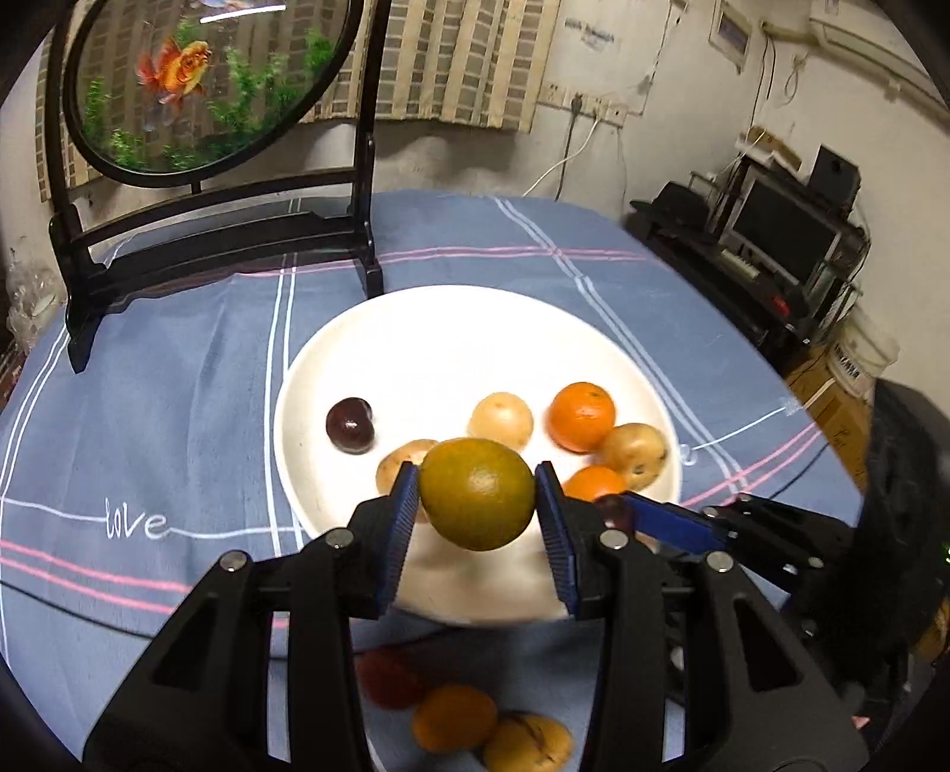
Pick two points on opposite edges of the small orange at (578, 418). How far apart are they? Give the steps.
True size ≈ 4.5 cm
Edge pixels: (558, 444), (602, 389)
Size in pixels = sqrt((602 - 558)^2 + (444 - 389)^2) = 70 px
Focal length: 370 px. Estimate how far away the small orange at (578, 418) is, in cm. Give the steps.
Distance = focal length * true size / size in pixels = 370 * 4.5 / 70 = 23.8 cm
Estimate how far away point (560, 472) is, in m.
0.222
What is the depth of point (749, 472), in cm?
23.7
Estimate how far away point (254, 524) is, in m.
0.163
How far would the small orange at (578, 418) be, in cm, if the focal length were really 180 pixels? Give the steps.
Distance = focal length * true size / size in pixels = 180 * 4.5 / 70 = 11.6 cm
